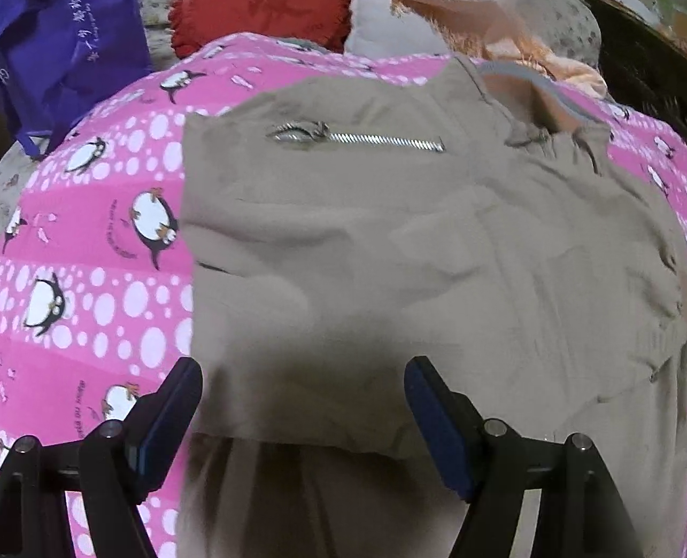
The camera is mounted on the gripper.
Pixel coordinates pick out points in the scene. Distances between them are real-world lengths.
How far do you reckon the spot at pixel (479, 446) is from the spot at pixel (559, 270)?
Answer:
15.2 cm.
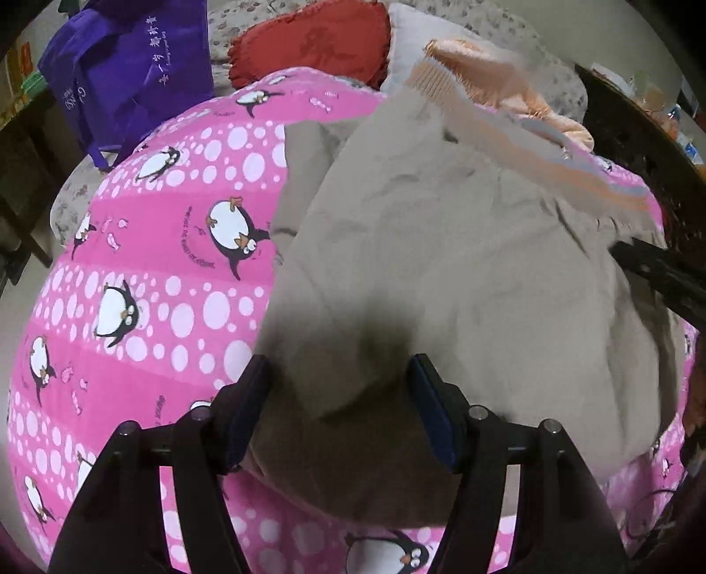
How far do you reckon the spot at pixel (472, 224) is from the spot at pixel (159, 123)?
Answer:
47.3 cm.
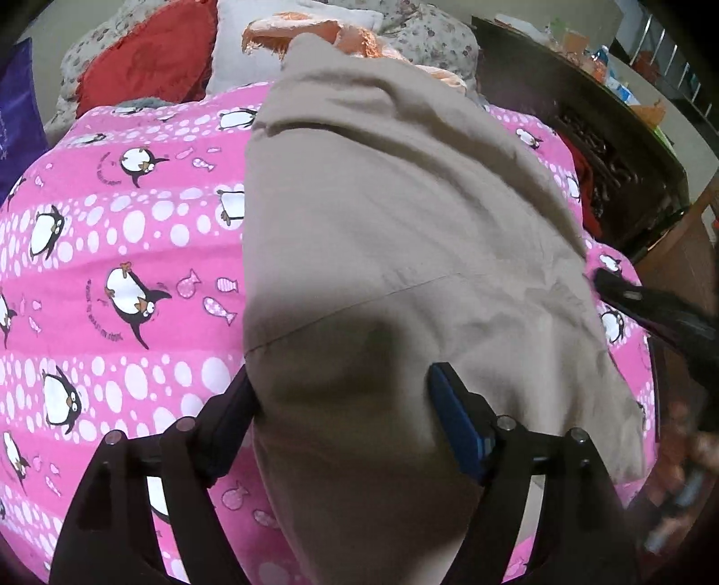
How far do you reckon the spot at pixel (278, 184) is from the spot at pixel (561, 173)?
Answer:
50.8 cm.
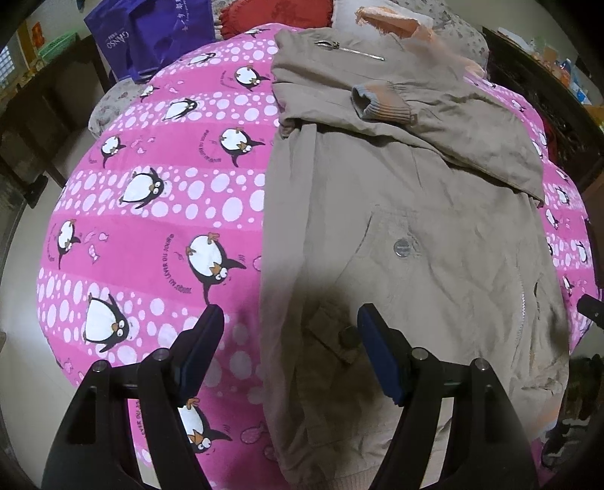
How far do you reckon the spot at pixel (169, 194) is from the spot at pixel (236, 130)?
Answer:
10.6 cm.
